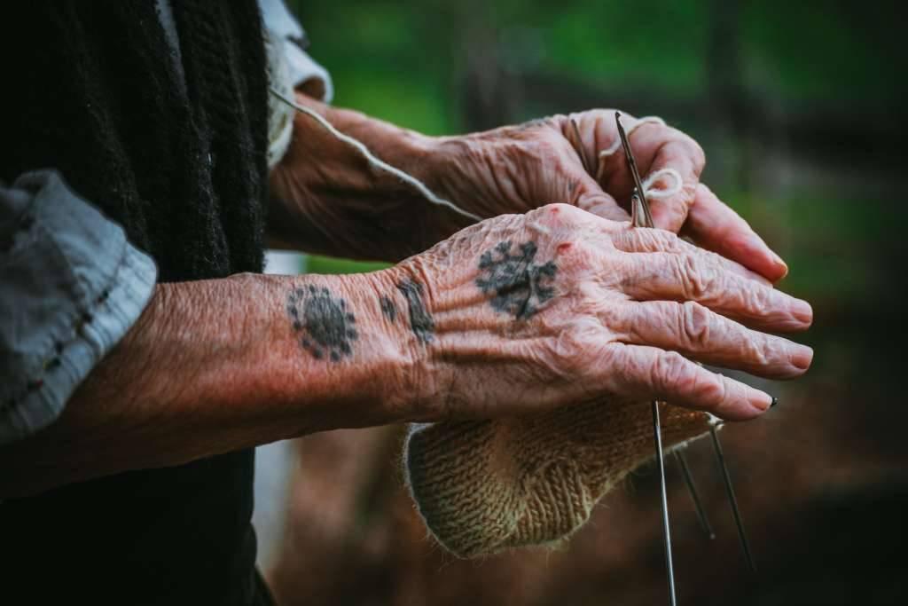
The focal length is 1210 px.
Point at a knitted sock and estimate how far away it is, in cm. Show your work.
Position in the image: (529, 470)
Opposite edges: (415, 500), (707, 421)
Size in pixels = sqrt((707 - 415)^2 + (500 - 421)^2) = 302 px
Real size: about 14.0 cm
Depth = focal length * real size / size in pixels = 1210 * 14.0 / 302 = 56.1 cm
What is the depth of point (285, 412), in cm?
47.2
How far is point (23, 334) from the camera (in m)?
0.423
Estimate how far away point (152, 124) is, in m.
0.506
